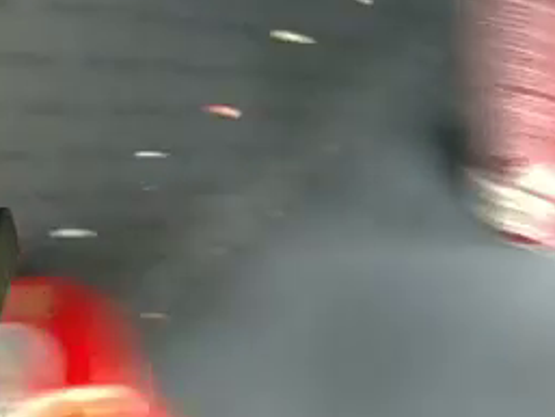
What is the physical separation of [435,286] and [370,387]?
0.057 meters

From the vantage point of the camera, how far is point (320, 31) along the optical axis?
313 mm

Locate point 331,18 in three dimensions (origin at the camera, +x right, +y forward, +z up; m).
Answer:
(0.023, 0.313, 0.082)

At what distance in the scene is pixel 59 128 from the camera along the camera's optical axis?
0.250 metres

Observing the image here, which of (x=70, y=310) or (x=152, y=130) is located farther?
(x=152, y=130)

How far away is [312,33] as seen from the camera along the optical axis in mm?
310

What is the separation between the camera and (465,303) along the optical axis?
1.041 feet

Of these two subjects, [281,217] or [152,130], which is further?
[281,217]

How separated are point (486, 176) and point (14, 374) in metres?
0.203

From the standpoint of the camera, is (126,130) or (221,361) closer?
(126,130)

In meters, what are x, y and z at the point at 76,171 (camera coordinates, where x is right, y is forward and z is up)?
(-0.076, 0.265, 0.014)

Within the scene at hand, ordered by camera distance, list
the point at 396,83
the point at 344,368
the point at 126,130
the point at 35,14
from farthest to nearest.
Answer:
the point at 396,83
the point at 344,368
the point at 126,130
the point at 35,14

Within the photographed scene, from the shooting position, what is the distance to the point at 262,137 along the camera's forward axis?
322 mm

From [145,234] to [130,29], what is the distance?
93 millimetres

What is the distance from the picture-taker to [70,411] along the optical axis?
219 mm

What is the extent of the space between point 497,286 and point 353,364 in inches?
2.89

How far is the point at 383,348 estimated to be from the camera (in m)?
0.315

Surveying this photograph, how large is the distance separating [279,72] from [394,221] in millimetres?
96

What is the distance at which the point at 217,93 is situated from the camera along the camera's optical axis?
29.2 centimetres

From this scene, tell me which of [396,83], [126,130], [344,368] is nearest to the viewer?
[126,130]

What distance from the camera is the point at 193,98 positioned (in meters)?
0.285

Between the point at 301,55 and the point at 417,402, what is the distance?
0.158 m

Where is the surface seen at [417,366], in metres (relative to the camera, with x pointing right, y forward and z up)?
(0.062, 0.306, -0.069)
